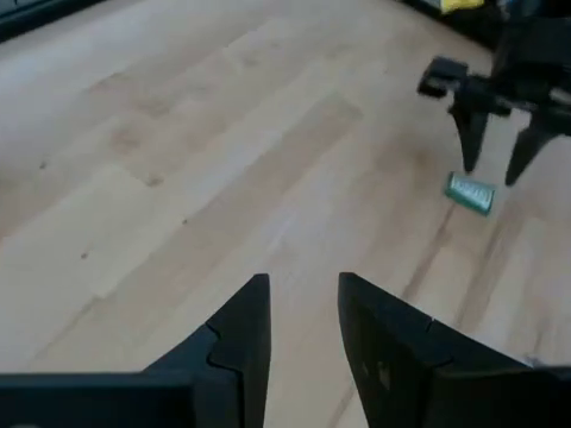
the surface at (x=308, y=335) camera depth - 12.1 inches.
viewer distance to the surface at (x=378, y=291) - 3.7 inches.
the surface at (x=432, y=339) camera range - 2.7 inches.
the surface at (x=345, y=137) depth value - 17.4 inches.
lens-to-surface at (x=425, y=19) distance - 24.8 inches.
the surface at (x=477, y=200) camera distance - 16.8 inches.
